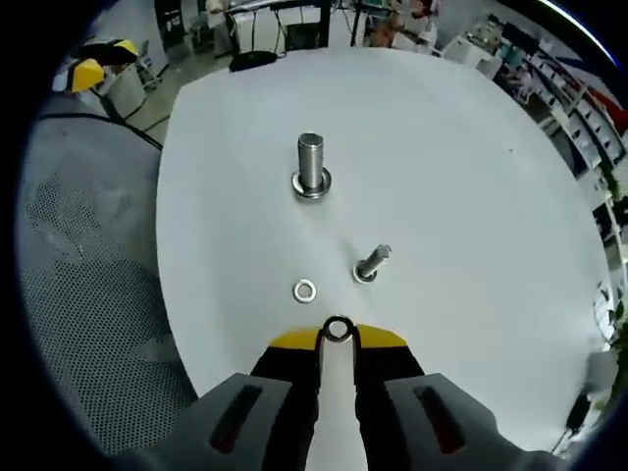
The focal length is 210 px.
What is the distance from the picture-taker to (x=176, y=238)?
0.17 m

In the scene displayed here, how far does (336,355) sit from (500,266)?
8.30 inches

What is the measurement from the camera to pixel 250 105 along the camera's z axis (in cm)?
26.0

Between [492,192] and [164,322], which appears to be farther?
[492,192]

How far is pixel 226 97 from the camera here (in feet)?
0.90

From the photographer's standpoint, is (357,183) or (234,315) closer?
(234,315)

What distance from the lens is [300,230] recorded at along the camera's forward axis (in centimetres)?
18.5

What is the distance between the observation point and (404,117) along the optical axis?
0.27 metres

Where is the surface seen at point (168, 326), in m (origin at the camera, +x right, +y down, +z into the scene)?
(-0.156, 0.088, 0.142)

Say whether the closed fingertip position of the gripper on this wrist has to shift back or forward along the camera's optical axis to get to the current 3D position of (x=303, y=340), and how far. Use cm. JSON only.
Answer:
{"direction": "back", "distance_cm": 4.1}

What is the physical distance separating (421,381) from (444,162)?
0.26 meters

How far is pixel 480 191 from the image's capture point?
22.1 centimetres

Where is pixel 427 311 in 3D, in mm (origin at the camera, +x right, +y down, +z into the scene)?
(88, 67, 162)

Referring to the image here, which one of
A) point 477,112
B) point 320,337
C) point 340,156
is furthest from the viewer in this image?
point 477,112

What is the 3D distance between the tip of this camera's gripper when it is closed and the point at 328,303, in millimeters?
36

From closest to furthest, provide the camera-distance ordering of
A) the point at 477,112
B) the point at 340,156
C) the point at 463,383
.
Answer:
1. the point at 463,383
2. the point at 340,156
3. the point at 477,112

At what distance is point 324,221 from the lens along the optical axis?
0.19 meters

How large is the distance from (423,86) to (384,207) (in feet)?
1.17

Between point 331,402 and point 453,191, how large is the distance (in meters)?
0.26

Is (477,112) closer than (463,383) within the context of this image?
No

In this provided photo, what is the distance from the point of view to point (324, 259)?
0.18 meters

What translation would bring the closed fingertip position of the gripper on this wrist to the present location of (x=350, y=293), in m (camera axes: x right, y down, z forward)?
(0.007, -0.008, 0.038)

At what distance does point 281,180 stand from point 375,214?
10.1 cm

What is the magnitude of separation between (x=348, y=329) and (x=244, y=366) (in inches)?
3.78

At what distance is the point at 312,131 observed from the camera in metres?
0.24

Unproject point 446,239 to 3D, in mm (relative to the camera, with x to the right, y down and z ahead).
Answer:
(122, 4, 189)

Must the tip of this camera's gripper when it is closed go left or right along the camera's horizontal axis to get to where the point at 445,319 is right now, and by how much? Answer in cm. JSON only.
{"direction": "right", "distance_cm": 9.8}
